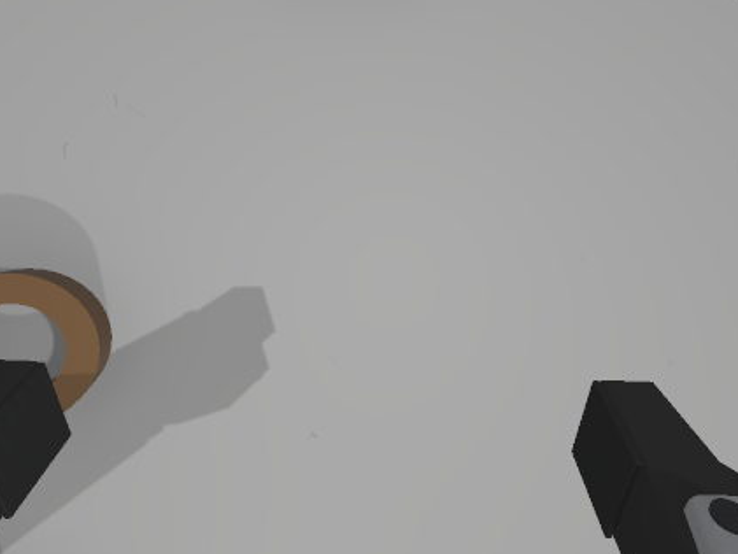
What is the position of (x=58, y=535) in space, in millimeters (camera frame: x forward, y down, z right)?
(195, 98, -117)

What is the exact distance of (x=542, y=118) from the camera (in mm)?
233

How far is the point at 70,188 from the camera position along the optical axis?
0.607 feet

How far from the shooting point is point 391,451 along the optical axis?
0.229 m

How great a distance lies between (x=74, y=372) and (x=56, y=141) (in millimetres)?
82

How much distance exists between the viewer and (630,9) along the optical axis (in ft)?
0.787

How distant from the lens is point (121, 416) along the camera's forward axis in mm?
197

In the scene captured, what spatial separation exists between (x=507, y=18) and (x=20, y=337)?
0.774 ft

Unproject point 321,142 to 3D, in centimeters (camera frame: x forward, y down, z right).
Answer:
(20.7, -5.5, -1.9)

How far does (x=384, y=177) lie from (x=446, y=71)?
5.5cm

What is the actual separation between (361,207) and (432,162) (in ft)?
0.124

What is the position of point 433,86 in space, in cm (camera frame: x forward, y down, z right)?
(21.7, -8.3, 2.8)

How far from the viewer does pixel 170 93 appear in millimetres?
191

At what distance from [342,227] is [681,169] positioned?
182 mm

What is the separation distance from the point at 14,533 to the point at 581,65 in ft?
1.005

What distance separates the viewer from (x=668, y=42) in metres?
0.248

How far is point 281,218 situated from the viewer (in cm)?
20.6

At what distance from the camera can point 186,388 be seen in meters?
0.202
